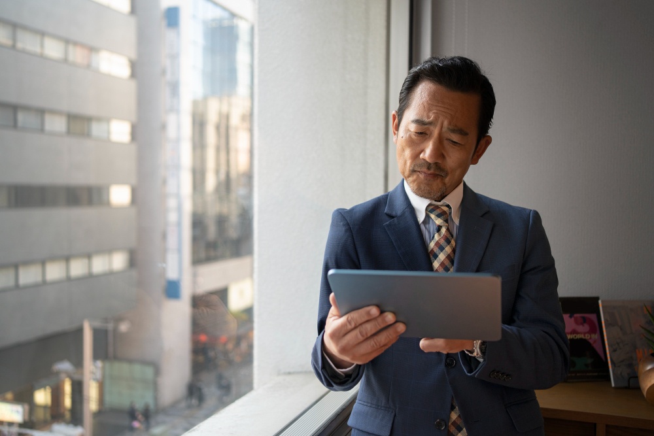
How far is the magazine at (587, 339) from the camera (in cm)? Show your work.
Opposite edges: (581, 296), (588, 380)
Actual size ≈ 32.8 cm
Apparent size = √((588 − 581)² + (380 − 296)²) = 84 px
Focal length ≈ 540 px
Distance from the camera = focal length × actual size / apparent size = 540 × 32.8 / 84 = 210.9 cm
